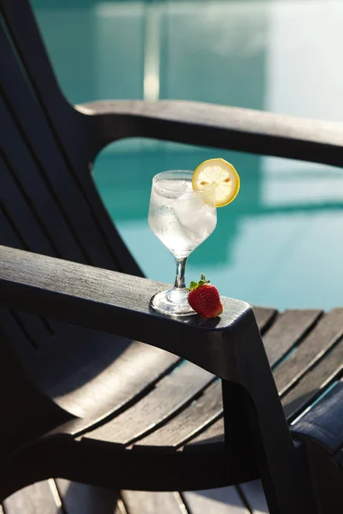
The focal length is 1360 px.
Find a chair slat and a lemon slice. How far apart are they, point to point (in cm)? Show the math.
Chair slat: pixel (167, 408), depth ~ 173.6 cm
Lemon slice: pixel (217, 180), depth ~ 147.7 cm
Offset in the image plane ~ 28.3 cm
Depth offset = 173.6 - 147.7 = 25.9 cm
Straight-line distance = sqrt(offset in the image plane**2 + depth offset**2) = sqrt(28.3**2 + 25.9**2) = 38.4 cm
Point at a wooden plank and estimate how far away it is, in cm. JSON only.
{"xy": [213, 393], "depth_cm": 177.1}
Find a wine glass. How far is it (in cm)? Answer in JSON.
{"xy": [179, 230], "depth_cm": 144.7}
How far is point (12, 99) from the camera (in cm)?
197.7
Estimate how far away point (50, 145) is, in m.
2.006
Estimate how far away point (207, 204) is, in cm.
144.2
